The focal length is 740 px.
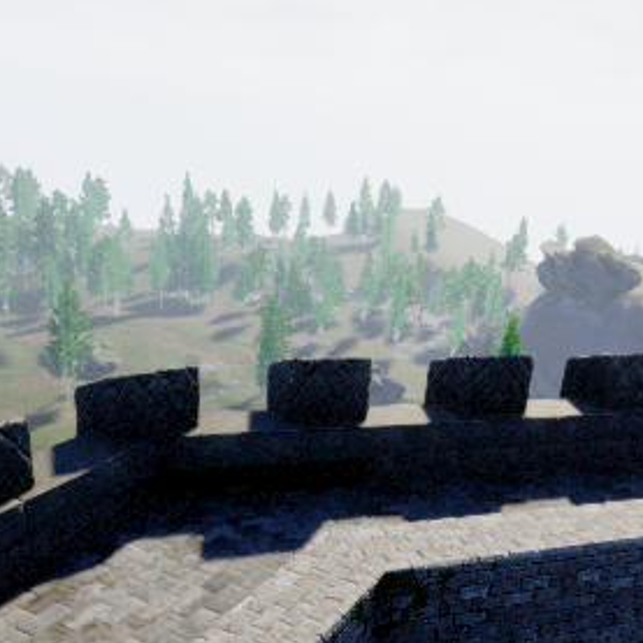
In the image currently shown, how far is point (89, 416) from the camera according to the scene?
11032 millimetres

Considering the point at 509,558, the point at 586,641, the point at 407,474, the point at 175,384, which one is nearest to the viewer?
the point at 509,558

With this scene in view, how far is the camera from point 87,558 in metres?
9.51

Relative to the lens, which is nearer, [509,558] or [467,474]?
[509,558]

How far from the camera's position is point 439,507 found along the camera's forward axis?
11.3 m

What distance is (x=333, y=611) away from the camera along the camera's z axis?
22.7 ft

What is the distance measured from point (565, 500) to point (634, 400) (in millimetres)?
2895

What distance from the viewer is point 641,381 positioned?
43.9ft

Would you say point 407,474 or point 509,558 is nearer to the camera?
point 509,558

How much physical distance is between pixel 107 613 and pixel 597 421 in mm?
8897

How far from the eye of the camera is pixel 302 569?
7631 mm

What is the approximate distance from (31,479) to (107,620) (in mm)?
1982

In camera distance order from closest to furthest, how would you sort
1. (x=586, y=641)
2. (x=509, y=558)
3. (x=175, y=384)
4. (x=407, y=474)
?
(x=509, y=558) → (x=586, y=641) → (x=175, y=384) → (x=407, y=474)

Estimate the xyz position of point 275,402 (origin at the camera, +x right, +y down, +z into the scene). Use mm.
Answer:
(-745, 1436, 12368)

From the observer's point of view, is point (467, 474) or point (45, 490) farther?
point (467, 474)

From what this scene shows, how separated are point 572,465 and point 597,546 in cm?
478

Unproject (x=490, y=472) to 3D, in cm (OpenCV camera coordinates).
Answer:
(299, 271, 1261)

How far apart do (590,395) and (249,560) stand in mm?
7529

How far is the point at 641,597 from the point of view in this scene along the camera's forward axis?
888 cm

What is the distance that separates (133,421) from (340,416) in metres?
3.19

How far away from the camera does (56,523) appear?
9.28 meters

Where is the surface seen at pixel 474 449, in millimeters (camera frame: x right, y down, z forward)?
(2637, 2250, 12373)

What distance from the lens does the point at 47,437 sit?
265ft
